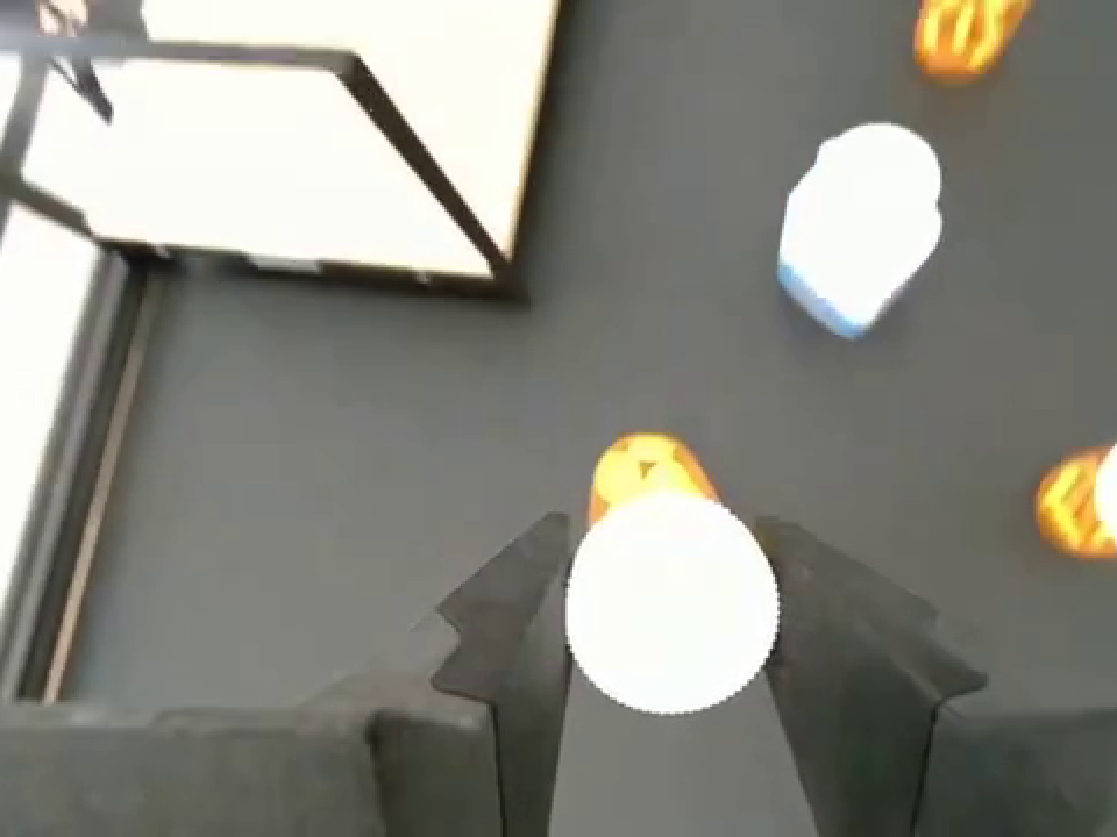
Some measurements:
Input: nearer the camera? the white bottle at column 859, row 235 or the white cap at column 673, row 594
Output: The white cap
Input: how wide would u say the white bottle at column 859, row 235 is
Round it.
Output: About 5 centimetres
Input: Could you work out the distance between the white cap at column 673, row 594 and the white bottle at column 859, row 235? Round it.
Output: About 20 centimetres
